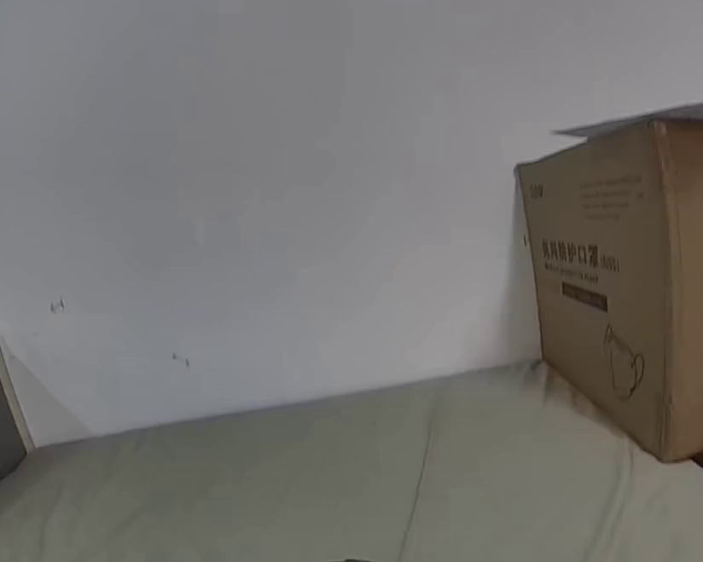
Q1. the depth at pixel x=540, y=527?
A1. 52.3 centimeters

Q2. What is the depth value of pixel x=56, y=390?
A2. 122.1 centimeters

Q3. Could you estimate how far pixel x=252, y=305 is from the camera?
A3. 119.5 centimeters

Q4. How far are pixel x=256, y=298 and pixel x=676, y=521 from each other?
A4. 100.5 centimeters

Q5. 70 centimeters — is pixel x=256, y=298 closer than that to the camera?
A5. no

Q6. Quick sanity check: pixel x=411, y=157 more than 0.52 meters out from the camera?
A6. yes

